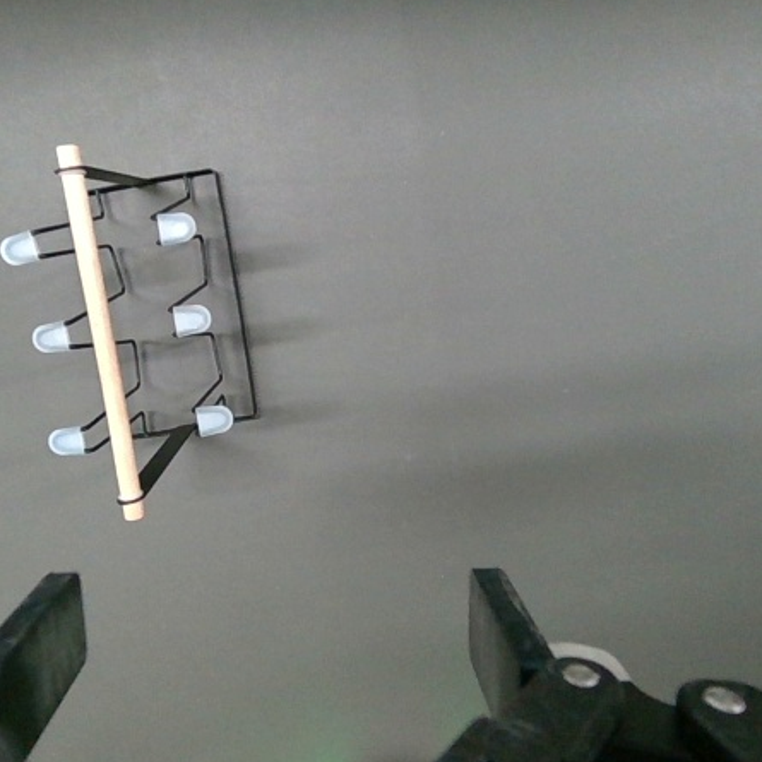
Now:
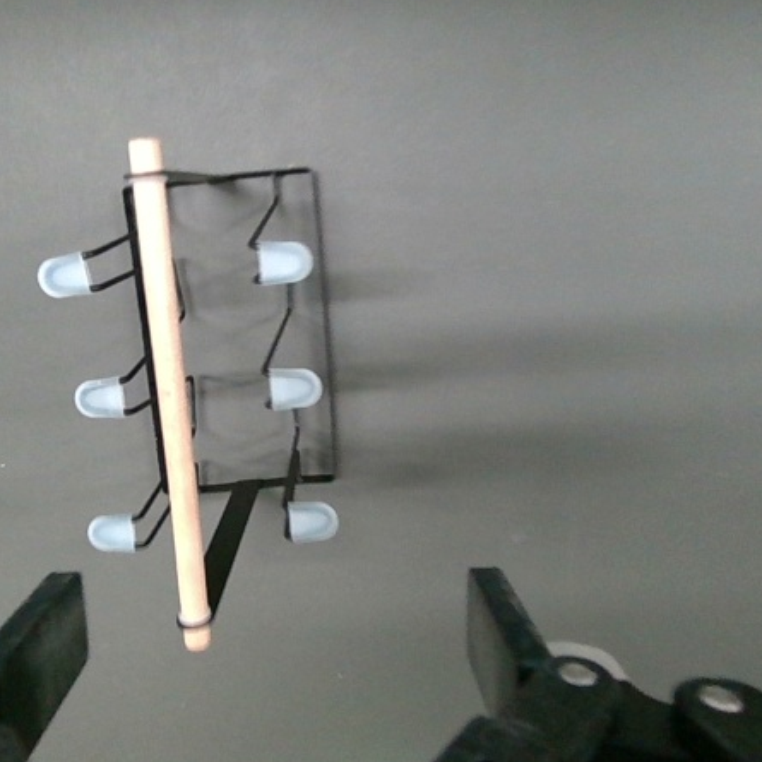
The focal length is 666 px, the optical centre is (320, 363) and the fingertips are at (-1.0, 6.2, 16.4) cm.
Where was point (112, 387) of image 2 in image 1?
[59, 329]
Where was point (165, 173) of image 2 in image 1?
[85, 168]
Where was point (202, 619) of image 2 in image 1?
[136, 497]
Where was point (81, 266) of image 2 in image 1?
[31, 240]
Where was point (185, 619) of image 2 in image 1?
[123, 498]
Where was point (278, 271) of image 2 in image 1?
[171, 234]
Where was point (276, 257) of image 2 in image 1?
[170, 224]
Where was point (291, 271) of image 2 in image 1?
[182, 234]
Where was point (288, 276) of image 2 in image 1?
[179, 237]
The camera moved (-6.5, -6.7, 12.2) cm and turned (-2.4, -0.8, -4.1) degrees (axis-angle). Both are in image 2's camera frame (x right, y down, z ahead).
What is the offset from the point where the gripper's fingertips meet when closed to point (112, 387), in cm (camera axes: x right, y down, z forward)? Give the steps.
Match in image 1: (59, 329)
Lens distortion: small
Corrected for the turn = (59, 329) rotated by (2.4, 0.8, 4.1) degrees = (73, 283)
Disparity in y = 283 - 387 = -104 px
Pixels from centre = 283 - 363 = -80 px
Depth = (focal length · move down - pixels from centre · move ahead) / disparity = (666 · (-6.7) - (-80) · 12.2) / (-104) = (-4462.2 - (-976)) / (-104) = -3486.2 / (-104) = 33.5 cm
Right of the camera = (x - centre x) · depth / focal length = (112 - 320) · 33.5 / 666 = -10.5 cm
Down from the camera = (y - centre y) · depth / focal length = (387 - 363) · 33.5 / 666 = 1.2 cm
From the fingertips = (right, down, depth) - fingertips = (-10.5, 1.2, 33.5) - (-1.0, 6.2, 16.4) = (-9.5, -5.0, 17.1) cm
Is that point where the fingertips would close? no
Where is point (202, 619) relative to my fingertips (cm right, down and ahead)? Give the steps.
Match in image 1: (136, 497)
Lens distortion: small
Corrected for the turn = (136, 497) rotated by (2.4, 0.8, 4.1) degrees = (139, 455)
Disparity in y = 455 - 619 = -164 px
Pixels from centre = 455 - 363 = 92 px
Depth = (focal length · move down - pixels from centre · move ahead) / disparity = (666 · (-6.7) - 92 · 12.2) / (-164) = (-4462.2 - 1122.4) / (-164) = -5584.6 / (-164) = 34.1 cm
Right of the camera = (x - centre x) · depth / focal length = (202 - 320) · 34.1 / 666 = -6.0 cm
Down from the camera = (y - centre y) · depth / focal length = (619 - 363) · 34.1 / 666 = 13.1 cm
From the fingertips = (right, down, depth) - fingertips = (-6.0, 13.1, 34.1) - (-1.0, 6.2, 16.4) = (-5.0, 6.9, 17.7) cm
Is that point where the fingertips would close? no
